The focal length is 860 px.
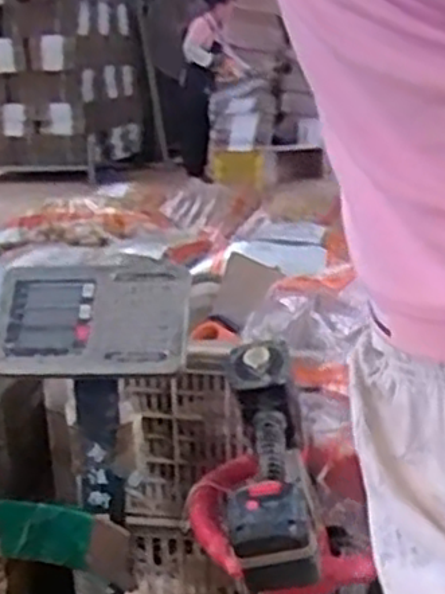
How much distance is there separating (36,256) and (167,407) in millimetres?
935

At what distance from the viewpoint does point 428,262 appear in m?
0.245

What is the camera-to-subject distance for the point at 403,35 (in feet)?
0.728

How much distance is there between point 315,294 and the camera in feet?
4.372

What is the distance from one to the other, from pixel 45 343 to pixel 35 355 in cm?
2.2

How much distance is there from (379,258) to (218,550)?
73.2cm

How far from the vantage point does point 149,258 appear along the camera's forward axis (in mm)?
1731

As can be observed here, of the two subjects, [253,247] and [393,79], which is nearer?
[393,79]

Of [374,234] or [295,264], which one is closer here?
[374,234]

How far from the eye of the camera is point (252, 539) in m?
0.788

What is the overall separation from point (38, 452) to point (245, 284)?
1.573ft

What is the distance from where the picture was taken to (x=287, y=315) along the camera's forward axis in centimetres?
129.3

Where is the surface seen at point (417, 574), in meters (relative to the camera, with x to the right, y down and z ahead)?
(0.066, 0.093, 0.286)

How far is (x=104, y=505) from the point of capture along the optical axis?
1135 mm

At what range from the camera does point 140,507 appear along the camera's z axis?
51.57 inches

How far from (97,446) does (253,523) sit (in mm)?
388

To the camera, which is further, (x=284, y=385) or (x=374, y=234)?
(x=284, y=385)

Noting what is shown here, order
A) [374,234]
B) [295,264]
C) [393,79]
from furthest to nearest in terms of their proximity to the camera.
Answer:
[295,264] > [374,234] > [393,79]

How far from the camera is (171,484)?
131.2 cm

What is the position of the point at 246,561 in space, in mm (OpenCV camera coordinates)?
(23, 249, 793)

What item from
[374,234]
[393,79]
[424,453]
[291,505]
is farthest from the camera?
[291,505]

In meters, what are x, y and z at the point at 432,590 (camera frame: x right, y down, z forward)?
(0.069, 0.097, 0.280)

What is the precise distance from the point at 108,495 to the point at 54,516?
197 millimetres
